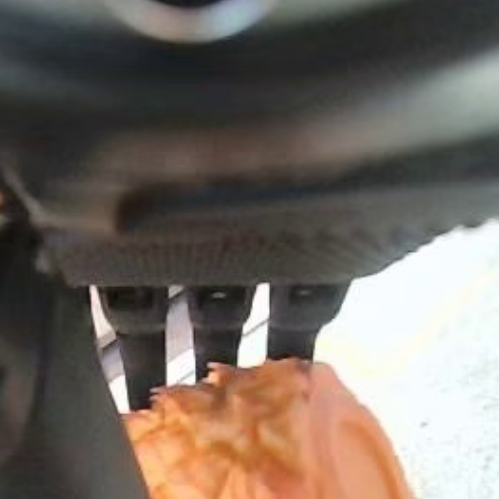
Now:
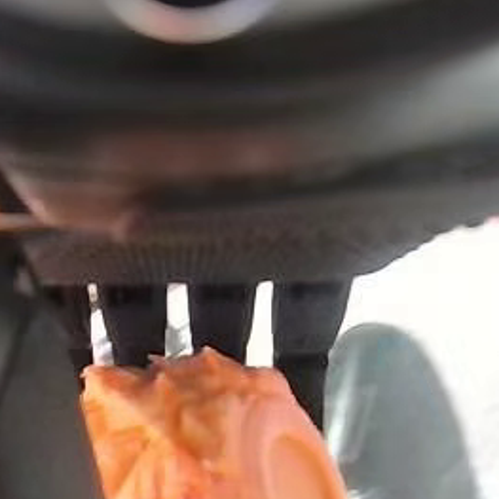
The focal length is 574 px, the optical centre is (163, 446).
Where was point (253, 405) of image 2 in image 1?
moved
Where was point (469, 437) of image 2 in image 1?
out of view
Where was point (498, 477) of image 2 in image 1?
out of view
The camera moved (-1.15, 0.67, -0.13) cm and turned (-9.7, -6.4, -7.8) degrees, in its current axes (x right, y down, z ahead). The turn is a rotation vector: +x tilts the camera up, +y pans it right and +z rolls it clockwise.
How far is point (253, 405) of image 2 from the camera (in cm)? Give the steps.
In image 1: it moved, so can't triangulate
Depth by eye ~ 10.8 cm
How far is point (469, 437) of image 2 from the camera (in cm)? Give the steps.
In image 1: out of view, so can't triangulate
Depth by eye ~ 19.9 cm
